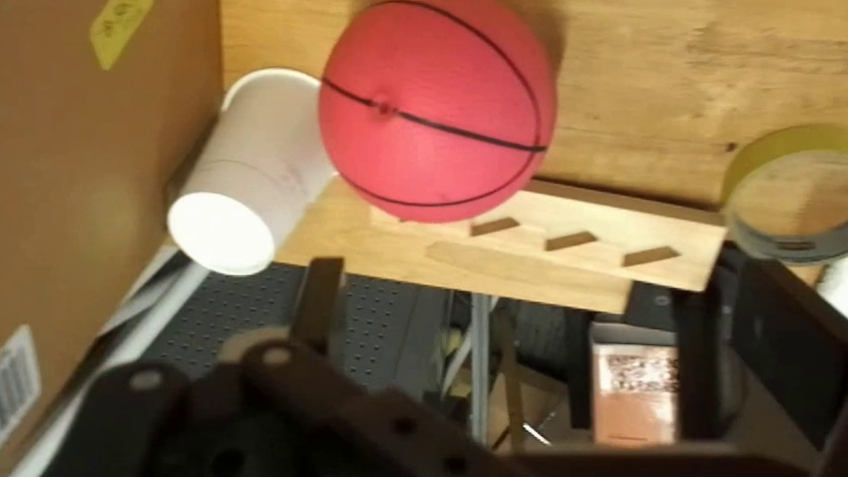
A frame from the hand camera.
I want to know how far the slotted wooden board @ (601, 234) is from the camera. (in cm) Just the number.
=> 44.6
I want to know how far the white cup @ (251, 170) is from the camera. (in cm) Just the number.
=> 39.5
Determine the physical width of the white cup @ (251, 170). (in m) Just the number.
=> 0.072
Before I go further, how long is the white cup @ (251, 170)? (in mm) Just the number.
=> 131
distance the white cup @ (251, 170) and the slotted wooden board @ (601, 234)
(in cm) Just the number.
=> 21.2
